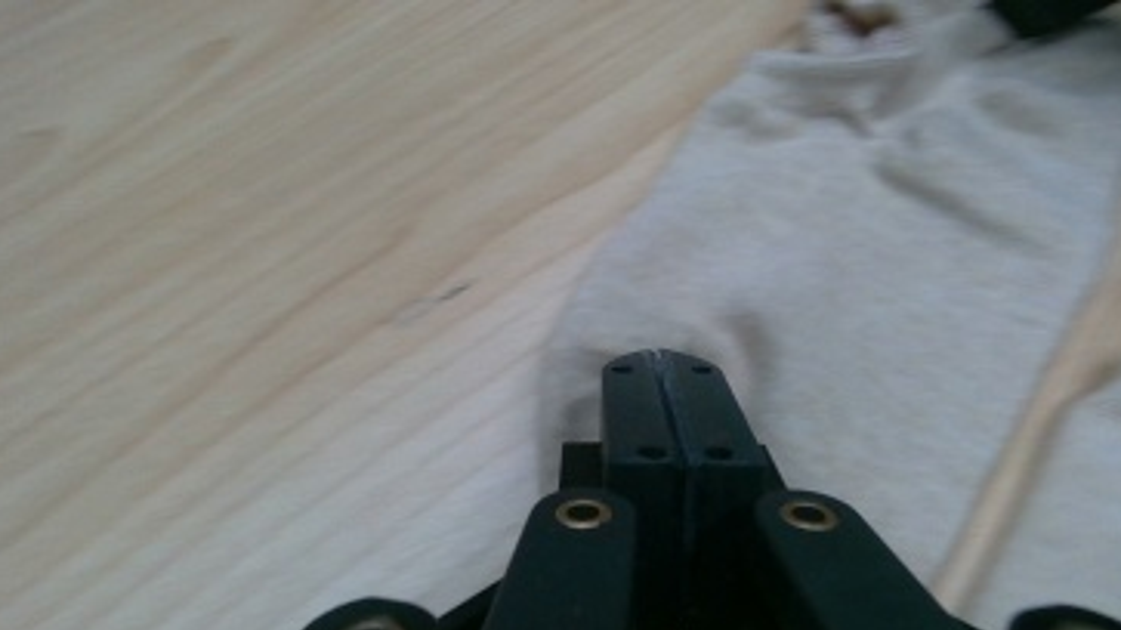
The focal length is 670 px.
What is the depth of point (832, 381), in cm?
10.2
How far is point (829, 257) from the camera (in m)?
0.116
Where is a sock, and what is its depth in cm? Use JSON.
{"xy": [856, 254], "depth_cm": 11.6}
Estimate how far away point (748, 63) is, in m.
0.158
